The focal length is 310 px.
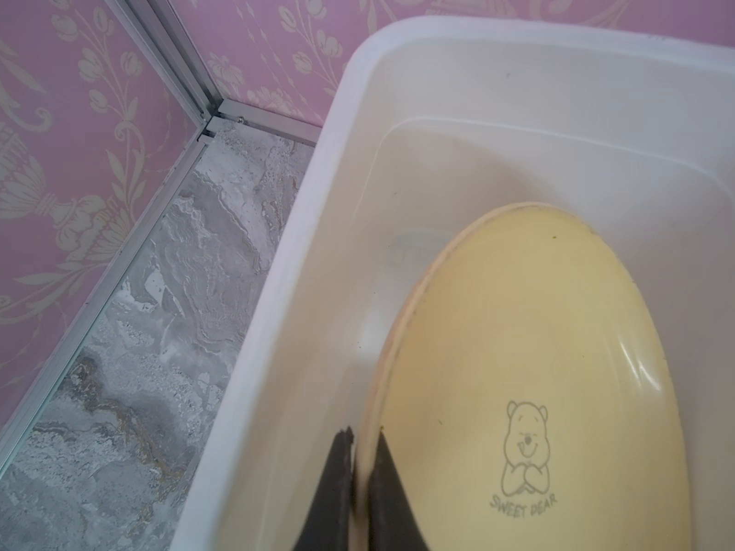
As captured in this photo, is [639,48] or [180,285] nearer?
[639,48]

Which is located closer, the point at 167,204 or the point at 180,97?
the point at 167,204

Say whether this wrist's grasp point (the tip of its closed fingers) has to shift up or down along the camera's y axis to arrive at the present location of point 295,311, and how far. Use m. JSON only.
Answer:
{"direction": "up", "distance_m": 0.035}

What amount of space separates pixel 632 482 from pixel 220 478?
188 mm

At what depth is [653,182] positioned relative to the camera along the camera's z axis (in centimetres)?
18.9

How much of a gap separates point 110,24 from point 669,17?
45.5cm

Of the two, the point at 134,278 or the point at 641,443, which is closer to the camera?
the point at 641,443

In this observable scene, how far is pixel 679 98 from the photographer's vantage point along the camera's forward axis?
0.505 feet

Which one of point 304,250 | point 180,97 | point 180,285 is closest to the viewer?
point 304,250

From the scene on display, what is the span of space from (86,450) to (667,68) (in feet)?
1.57

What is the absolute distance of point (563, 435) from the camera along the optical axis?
15.0cm

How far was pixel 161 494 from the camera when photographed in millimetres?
261

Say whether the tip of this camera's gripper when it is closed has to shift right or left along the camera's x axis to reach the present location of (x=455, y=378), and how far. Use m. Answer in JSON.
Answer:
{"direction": "right", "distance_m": 0.038}

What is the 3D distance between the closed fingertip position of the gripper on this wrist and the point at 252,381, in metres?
0.04

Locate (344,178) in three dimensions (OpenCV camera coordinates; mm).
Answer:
(-12, -45, 151)

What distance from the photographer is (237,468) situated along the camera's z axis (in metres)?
0.10

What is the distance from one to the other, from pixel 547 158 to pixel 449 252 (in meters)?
0.14

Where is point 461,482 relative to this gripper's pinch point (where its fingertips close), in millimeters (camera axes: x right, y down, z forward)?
(39, 27, 28)

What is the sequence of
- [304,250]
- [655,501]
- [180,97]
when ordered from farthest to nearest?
[180,97]
[655,501]
[304,250]

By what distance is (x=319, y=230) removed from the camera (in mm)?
134

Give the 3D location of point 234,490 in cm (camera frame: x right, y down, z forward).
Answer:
(-4.6, 6.9, 10.6)

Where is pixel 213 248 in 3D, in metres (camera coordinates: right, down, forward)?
(-0.165, -0.028, 0.326)

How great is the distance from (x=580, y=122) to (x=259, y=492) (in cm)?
23.9

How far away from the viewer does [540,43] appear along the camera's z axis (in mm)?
152

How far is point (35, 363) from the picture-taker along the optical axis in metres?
0.34

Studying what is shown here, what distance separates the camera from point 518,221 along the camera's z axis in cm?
13.7

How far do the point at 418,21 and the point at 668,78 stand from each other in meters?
0.12
